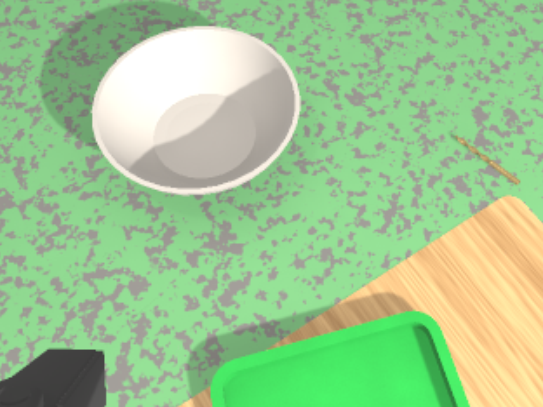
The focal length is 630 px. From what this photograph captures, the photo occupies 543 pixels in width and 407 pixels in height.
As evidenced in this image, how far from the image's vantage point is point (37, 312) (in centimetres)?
37.3

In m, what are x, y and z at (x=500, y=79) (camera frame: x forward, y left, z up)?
(0.434, -0.164, 0.089)

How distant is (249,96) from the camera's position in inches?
16.69

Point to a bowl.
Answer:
(195,110)

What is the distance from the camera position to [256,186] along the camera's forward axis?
1.321 ft

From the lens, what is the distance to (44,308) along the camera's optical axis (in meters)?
0.373

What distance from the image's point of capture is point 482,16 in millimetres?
462

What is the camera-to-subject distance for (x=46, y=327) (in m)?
0.368

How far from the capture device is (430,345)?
34.9 cm

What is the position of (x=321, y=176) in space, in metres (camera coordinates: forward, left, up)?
(0.404, -0.032, 0.018)

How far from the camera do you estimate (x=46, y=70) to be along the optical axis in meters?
0.452
